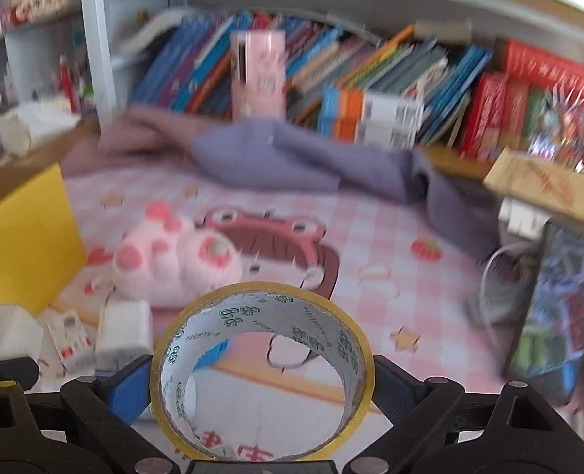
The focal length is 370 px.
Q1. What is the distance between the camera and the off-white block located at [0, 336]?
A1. about 0.133 meters

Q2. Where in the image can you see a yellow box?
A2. [2, 240]

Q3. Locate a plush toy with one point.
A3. [174, 260]

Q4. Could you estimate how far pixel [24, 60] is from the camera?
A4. about 0.707 meters

